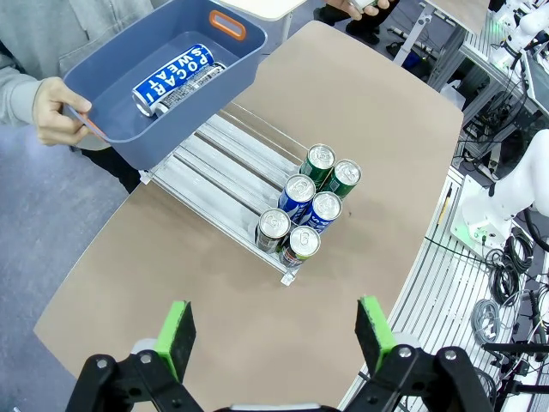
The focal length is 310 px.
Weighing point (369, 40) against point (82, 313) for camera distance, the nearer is point (82, 313).
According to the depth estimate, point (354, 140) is 29.1 inches from the camera.
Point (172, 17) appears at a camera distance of 17.9 inches.
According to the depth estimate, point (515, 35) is 45.2 inches from the camera.
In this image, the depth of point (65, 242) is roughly 53.3 inches.
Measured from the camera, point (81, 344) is 19.0 inches away.
